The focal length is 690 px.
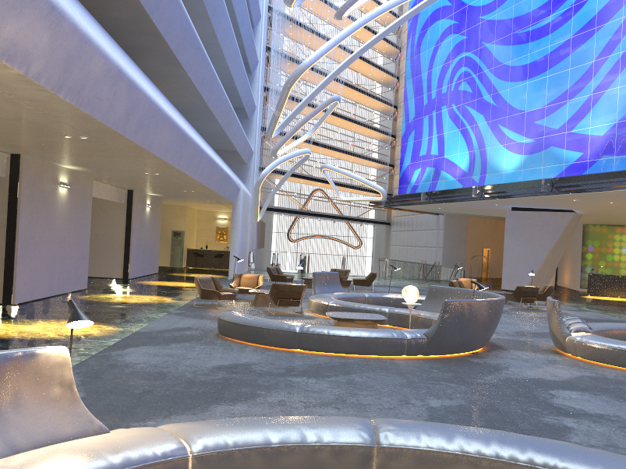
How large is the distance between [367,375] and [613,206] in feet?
76.4

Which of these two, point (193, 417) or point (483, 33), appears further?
point (483, 33)

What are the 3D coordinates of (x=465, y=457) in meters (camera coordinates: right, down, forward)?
(1.09, 1.60, 4.89)

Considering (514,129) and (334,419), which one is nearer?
(334,419)

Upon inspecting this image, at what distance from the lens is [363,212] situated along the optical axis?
56723mm

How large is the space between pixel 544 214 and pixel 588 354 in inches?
888

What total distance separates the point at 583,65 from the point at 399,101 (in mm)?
33971

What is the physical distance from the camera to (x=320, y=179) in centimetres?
5084

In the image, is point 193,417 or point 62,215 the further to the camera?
point 62,215

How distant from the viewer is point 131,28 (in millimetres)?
16931

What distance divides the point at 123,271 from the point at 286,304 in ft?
38.5

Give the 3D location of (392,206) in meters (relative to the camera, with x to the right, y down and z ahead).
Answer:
(4.74, -1.64, 41.01)

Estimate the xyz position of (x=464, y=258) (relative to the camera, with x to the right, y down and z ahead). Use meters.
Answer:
(10.28, 1.62, 46.66)

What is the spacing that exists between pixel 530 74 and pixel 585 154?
5.45 m

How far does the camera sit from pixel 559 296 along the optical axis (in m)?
31.1

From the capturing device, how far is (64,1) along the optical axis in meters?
8.17

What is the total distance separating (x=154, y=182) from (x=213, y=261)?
17.0 meters

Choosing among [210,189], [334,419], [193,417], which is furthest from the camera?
[210,189]

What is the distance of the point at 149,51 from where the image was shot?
1891cm

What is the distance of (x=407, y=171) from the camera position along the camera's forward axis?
41.0 m

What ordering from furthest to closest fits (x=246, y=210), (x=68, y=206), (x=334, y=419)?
(x=246, y=210) > (x=68, y=206) > (x=334, y=419)

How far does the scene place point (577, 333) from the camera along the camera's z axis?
12.4m

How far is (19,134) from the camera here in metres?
12.7
